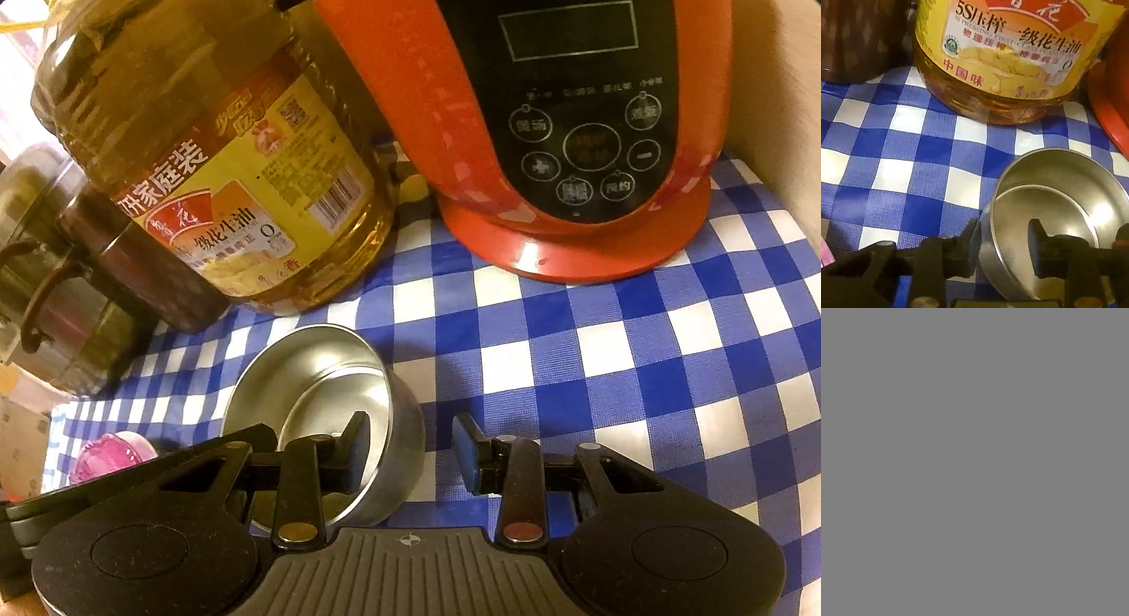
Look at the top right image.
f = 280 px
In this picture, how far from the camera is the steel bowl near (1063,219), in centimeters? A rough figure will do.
21 cm
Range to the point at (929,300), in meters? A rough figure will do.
0.06 m
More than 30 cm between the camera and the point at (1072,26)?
no
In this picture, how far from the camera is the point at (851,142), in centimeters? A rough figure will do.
21 cm
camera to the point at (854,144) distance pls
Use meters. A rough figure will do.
0.21 m
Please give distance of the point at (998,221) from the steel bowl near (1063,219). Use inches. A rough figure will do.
2 in
